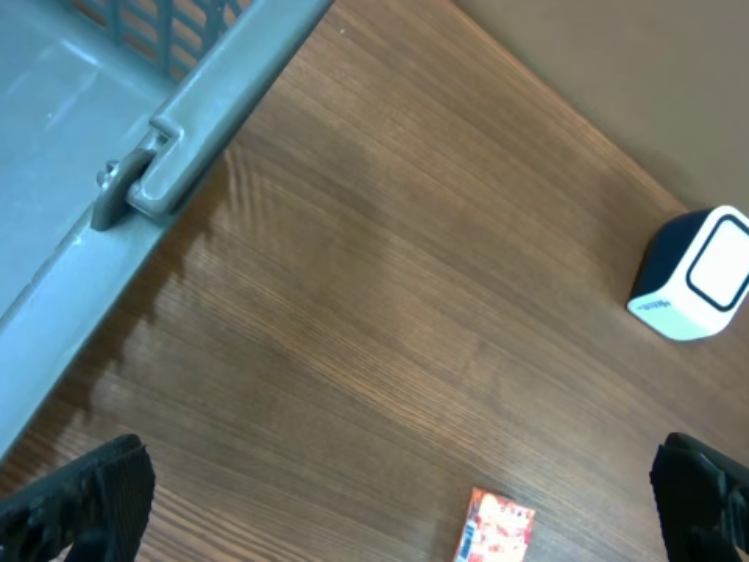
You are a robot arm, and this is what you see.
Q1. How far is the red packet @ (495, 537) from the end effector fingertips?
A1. 39.9 centimetres

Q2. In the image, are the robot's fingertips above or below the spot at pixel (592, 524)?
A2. above

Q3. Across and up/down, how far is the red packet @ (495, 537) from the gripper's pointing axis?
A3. 7.7 centimetres right, then 32.0 centimetres down

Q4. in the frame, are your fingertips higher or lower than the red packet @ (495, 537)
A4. higher

